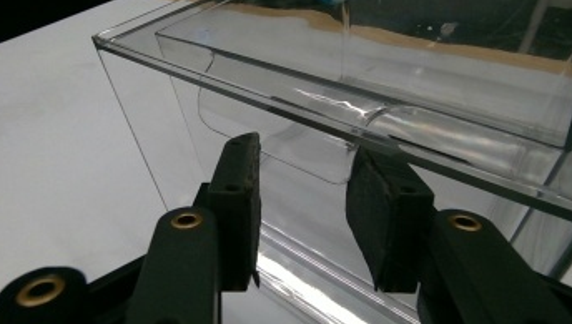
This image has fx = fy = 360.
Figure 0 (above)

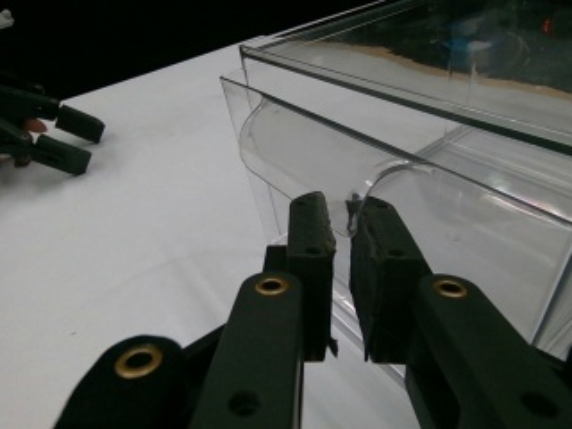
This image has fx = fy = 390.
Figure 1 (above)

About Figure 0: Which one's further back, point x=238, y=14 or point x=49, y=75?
My answer is point x=49, y=75.
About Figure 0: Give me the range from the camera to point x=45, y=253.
About 20.2 cm.
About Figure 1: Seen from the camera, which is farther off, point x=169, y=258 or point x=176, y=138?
It's point x=176, y=138.
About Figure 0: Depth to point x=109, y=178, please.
It's roughly 24.5 cm from the lens.
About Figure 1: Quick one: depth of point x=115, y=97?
It's roughly 50.7 cm from the lens.
